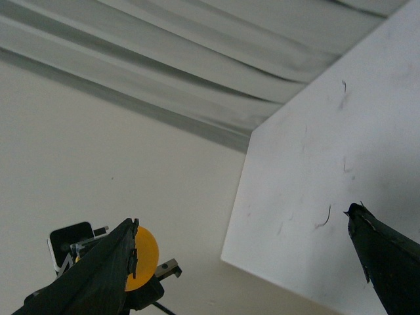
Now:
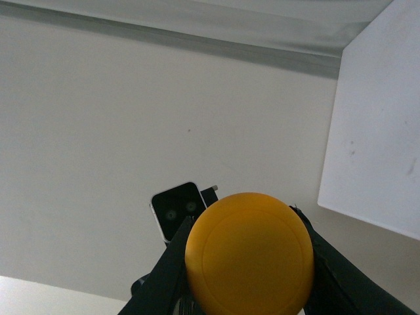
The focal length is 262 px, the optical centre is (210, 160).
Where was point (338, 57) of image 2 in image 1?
[248, 137]
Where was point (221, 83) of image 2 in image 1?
[150, 140]
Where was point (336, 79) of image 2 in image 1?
[245, 153]
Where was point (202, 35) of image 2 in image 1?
[139, 98]
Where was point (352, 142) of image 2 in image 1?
[249, 206]
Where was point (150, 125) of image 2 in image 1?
[74, 167]
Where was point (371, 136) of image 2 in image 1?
[261, 202]
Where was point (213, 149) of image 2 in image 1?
[133, 198]
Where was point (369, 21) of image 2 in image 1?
[267, 116]
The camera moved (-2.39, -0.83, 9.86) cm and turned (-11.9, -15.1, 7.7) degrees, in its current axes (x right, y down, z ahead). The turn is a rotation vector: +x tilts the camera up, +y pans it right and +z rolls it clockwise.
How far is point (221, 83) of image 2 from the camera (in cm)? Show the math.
Same point in image 1: (150, 140)
Lens distortion: small
Corrected for the turn = (150, 140) rotated by (11.9, 15.1, -7.7) degrees = (213, 88)
Shift in x = 213 - 221 = -8 px, too small to triangulate
Estimated depth ~ 79.4 cm
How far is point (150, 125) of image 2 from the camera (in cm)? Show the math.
Same point in image 1: (74, 167)
Lens distortion: small
Corrected for the turn = (74, 167) rotated by (11.9, 15.1, -7.7) degrees = (150, 126)
Shift in y = 126 - 125 = 1 px, too small to triangulate
Estimated depth ~ 79.4 cm
